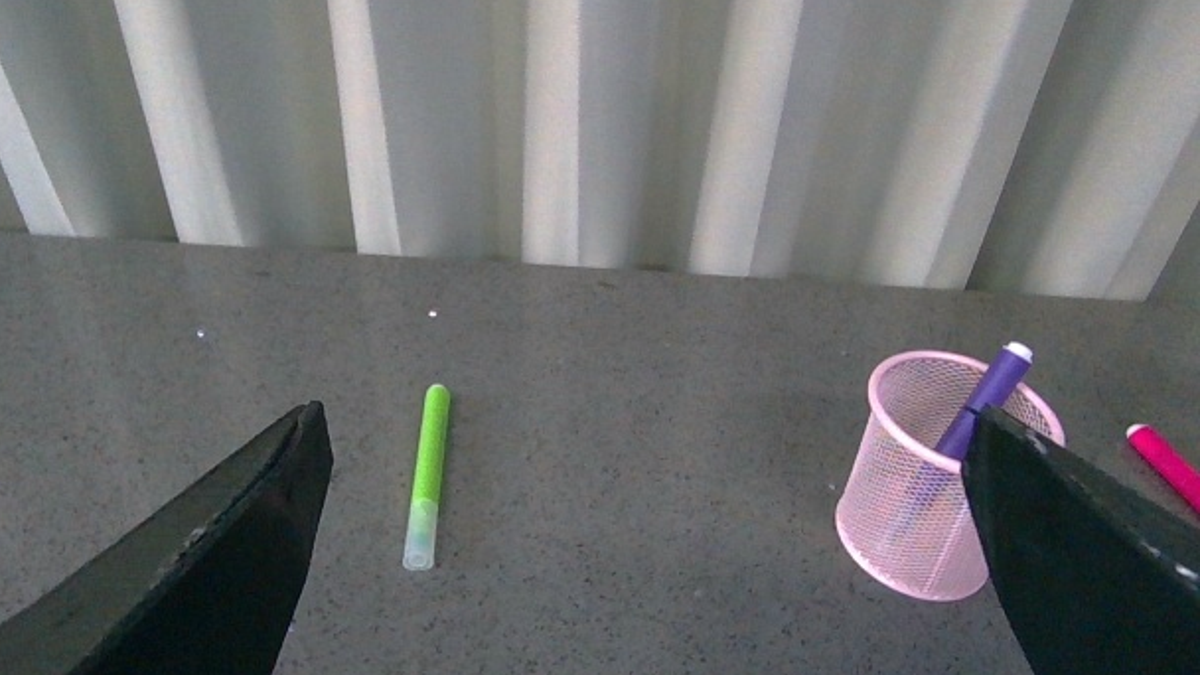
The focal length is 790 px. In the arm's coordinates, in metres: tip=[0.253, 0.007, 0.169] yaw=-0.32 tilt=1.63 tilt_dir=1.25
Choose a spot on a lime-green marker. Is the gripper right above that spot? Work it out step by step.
Lime-green marker: pixel (425, 492)
Going straight down, the gripper lands: below the image
Gap right in the image ≈ -0.082 m
Gap up in the image ≈ 0.257 m
Image right, in the arm's axes = (cos(yaw), sin(yaw)) = (cos(-0.32), sin(-0.32)) = (0.949, -0.315)
Image up, in the arm's axes = (-sin(yaw), cos(yaw)) = (0.315, 0.949)
Move = gap right * image right + gap up * image up = -0.082 * (0.949, -0.315) + 0.257 * (0.315, 0.949) = (0.003, 0.270) m
New position = tip + move = (0.253, 0.007) + (0.003, 0.270) = (0.256, 0.277) m
Distance to move = sqrt(0.003^2 + 0.270^2) = 0.270 m
Lined up (within 0.02 m)? 0.270 >= 0.02, so no
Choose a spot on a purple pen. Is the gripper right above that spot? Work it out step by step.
Purple pen: pixel (1013, 360)
Going straight down, the gripper lands: below the image
Gap right in the image ≈ 0.219 m
Gap up in the image ≈ 0.249 m
Image right, in the arm's axes = (cos(yaw), sin(yaw)) = (cos(-0.32), sin(-0.32)) = (0.949, -0.315)
Image up, in the arm's axes = (-sin(yaw), cos(yaw)) = (0.315, 0.949)
Move = gap right * image right + gap up * image up = 0.219 * (0.949, -0.315) + 0.249 * (0.315, 0.949) = (0.286, 0.167) m
New position = tip + move = (0.253, 0.007) + (0.286, 0.167) = (0.539, 0.174) m
Distance to move = sqrt(0.286^2 + 0.167^2) = 0.331 m
Lined up (within 0.02 m)? 0.331 >= 0.02, so no
